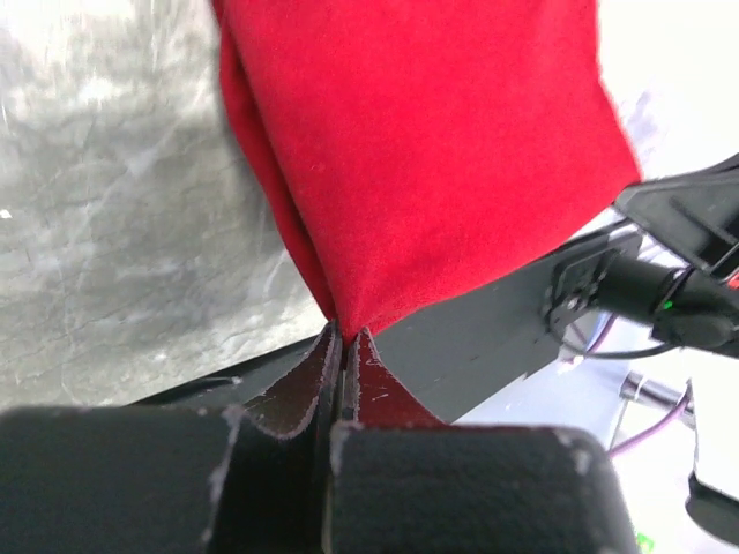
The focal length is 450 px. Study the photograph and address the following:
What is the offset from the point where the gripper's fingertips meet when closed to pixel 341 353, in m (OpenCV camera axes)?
(-0.001, 0.001, -0.033)

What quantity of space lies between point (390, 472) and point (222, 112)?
0.538 ft

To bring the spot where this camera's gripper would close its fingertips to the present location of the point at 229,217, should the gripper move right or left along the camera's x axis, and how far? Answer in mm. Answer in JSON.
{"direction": "left", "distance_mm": 50}

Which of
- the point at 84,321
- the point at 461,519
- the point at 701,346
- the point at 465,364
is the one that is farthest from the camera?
the point at 701,346

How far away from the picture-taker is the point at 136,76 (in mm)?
144

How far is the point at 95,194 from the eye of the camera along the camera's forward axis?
147 millimetres

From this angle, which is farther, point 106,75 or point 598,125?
point 598,125

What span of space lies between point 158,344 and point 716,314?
0.406m

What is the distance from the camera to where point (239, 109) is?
0.546 ft

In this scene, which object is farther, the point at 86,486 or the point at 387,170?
the point at 387,170

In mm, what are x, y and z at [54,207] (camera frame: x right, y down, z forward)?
(-99, -23, 141)

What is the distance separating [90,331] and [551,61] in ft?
0.911

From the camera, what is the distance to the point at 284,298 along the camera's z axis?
0.214m

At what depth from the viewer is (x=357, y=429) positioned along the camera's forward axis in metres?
0.033

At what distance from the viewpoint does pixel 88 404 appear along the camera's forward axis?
171 mm

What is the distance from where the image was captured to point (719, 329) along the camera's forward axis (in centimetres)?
35.6

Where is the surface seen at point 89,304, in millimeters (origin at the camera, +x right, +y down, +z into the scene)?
(-98, 8, 157)

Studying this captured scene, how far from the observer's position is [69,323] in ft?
0.508

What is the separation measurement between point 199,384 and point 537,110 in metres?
0.236

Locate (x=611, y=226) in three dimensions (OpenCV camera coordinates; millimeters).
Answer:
(254, -55, 468)

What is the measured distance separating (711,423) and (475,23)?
1.438ft

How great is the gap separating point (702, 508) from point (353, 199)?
53.7cm

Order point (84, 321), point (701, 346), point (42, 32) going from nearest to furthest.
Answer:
point (42, 32) < point (84, 321) < point (701, 346)

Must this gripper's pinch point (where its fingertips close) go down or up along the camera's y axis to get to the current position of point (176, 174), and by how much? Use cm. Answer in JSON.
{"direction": "up", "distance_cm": 5.6}

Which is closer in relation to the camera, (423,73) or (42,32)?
(42,32)

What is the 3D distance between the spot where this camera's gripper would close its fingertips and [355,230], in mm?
47

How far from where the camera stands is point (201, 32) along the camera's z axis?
0.500ft
